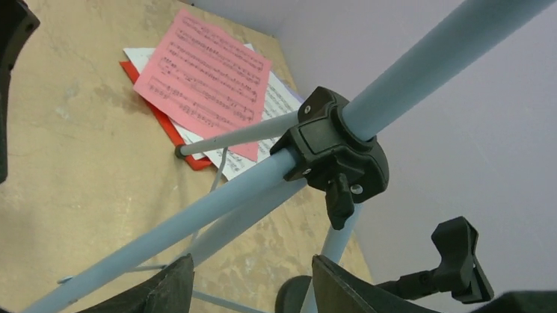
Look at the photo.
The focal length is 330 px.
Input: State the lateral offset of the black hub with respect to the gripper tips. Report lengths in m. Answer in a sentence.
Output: The left/right displacement of the black hub relative to the tool tip is 0.046 m to the right.
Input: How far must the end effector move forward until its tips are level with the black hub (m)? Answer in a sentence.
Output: Looking down the gripper's axis, the fingertips are behind the black hub by 0.127 m.
